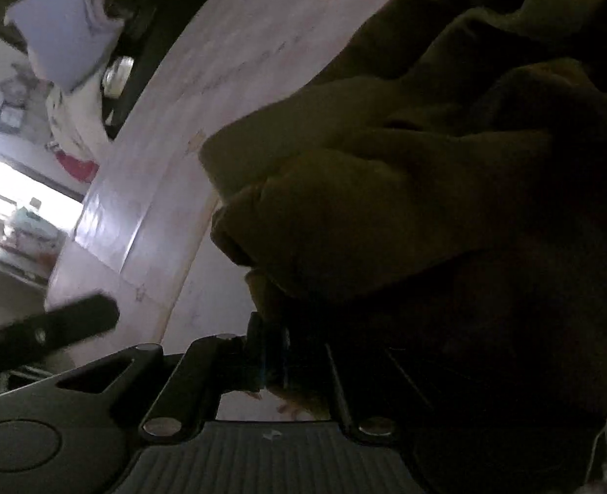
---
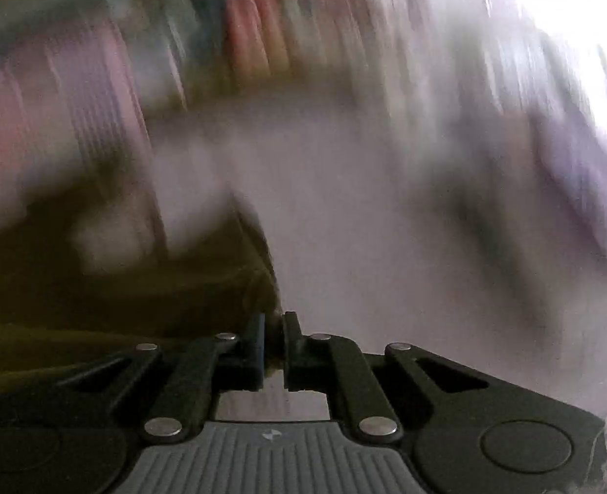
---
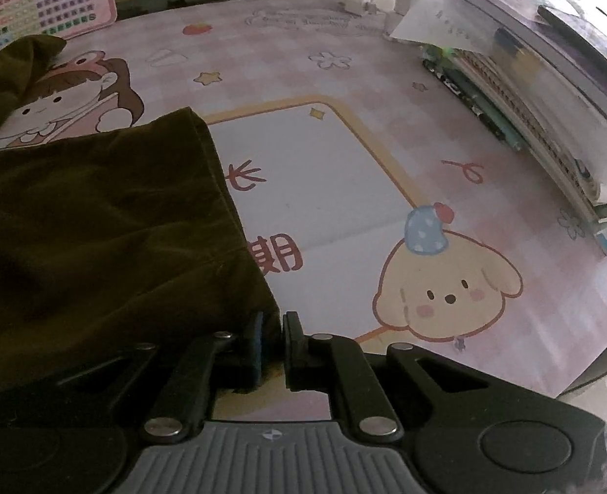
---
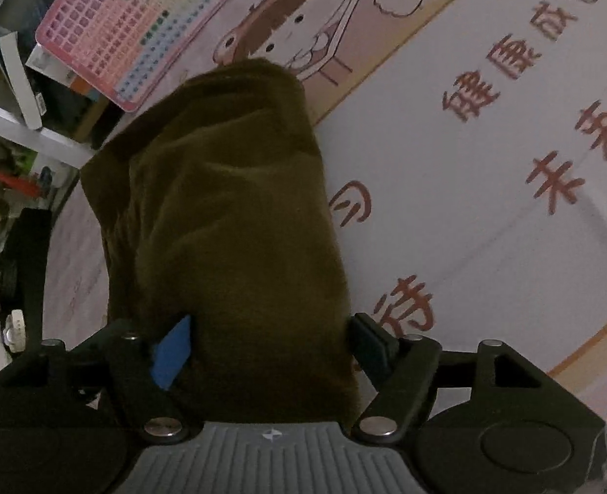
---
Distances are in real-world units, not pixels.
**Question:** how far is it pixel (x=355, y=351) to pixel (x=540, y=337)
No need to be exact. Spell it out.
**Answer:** seven centimetres

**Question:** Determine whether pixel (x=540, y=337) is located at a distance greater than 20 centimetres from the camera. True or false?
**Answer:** false

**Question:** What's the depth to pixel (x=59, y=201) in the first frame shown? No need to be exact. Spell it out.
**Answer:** two hundred fifty-two centimetres

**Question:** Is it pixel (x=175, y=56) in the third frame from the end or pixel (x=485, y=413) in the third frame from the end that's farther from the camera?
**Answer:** pixel (x=175, y=56) in the third frame from the end

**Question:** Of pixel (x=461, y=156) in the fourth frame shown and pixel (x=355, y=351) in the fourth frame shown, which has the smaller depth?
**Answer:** pixel (x=355, y=351) in the fourth frame shown

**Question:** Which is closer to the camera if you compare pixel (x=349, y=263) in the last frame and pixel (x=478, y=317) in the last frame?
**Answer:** pixel (x=478, y=317) in the last frame

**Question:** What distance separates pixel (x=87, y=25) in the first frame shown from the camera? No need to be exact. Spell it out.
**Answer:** forty-four centimetres

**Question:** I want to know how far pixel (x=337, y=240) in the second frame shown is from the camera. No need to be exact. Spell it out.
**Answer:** thirty-seven centimetres

